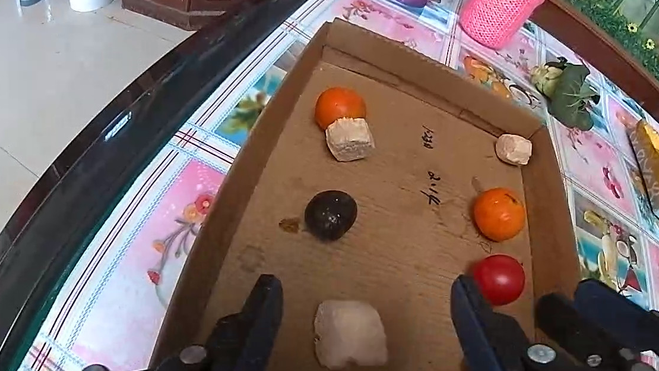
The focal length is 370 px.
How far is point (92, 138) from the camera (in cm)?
17.2
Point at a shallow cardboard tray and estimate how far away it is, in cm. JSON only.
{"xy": [542, 166], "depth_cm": 27.5}
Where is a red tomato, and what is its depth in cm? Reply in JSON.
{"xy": [500, 279], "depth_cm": 18.8}
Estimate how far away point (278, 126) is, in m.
0.212
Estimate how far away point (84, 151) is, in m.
0.164
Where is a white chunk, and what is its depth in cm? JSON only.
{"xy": [350, 334], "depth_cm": 14.5}
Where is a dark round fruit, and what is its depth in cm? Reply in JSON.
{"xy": [331, 215], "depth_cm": 17.9}
